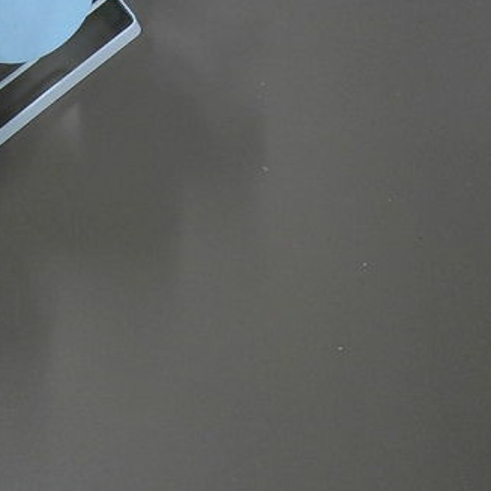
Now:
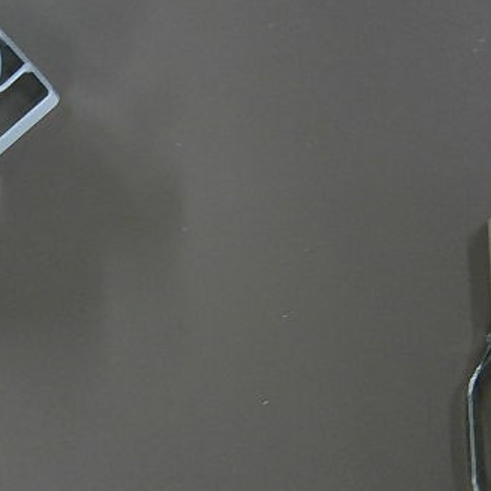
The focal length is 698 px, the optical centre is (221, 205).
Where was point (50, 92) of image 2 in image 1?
[133, 21]
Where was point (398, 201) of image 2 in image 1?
[489, 156]
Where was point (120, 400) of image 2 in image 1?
[190, 336]
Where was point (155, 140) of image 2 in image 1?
[239, 77]
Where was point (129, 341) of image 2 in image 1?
[202, 278]
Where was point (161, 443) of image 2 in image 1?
[228, 382]
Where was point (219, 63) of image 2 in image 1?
[310, 1]
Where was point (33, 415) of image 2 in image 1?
[102, 344]
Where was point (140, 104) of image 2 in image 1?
[225, 39]
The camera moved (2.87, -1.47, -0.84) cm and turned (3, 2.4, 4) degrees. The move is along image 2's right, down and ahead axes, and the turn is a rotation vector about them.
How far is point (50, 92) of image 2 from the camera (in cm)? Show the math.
Match in image 1: (133, 21)
Lens distortion: small
Without the rotation = (133, 21) rotated by (-3, -2.4, -4) degrees = (93, 66)
Disparity in x = 93 - 50 = 43 px
Pixels from centre = 93 - 221 = -128 px
Depth = (focal length * move right - pixels from centre * move ahead) / disparity = (698 * 2.87 - (-128) * (-0.84)) / 43 = (2003.26 - 107.52) / 43 = 1895.74 / 43 = 44.1 cm
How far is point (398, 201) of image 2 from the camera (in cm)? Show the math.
Match in image 1: (489, 156)
Lens distortion: small
Without the rotation = (489, 156) rotated by (-3, -2.4, -4) degrees = (453, 176)
Disparity in x = 453 - 398 = 55 px
Pixels from centre = 453 - 221 = 232 px
Depth = (focal length * move right - pixels from centre * move ahead) / disparity = (698 * 2.87 - 232 * (-0.84)) / 55 = (2003.26 - (-194.88)) / 55 = 2198.14 / 55 = 40.0 cm
